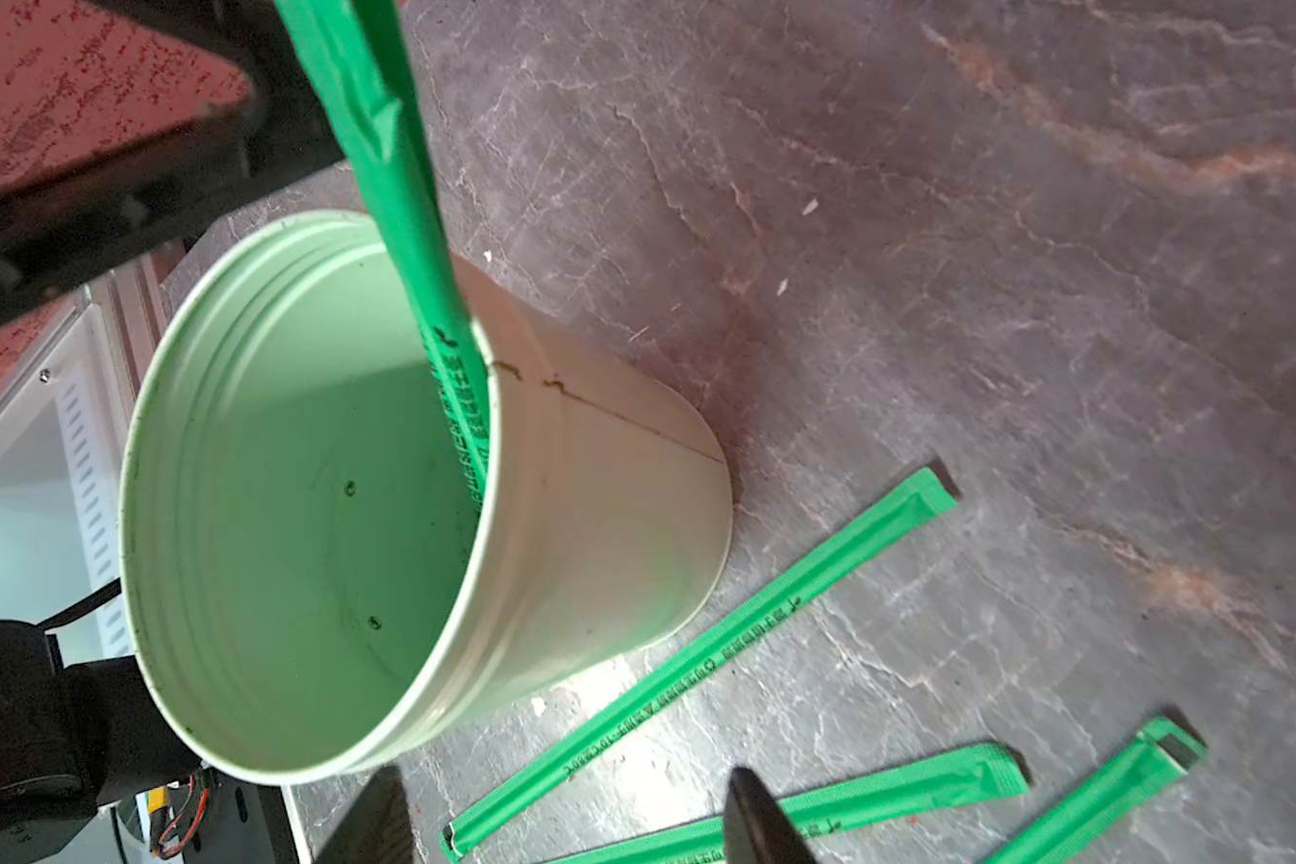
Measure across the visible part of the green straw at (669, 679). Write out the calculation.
Real size ≈ 23.8 cm
Opposite edges: (442, 842), (941, 485)
Size in pixels = √((941 - 442)² + (842 - 485)²) = 614 px
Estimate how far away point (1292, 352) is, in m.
0.175
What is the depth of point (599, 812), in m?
0.250
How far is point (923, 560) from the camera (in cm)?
20.9
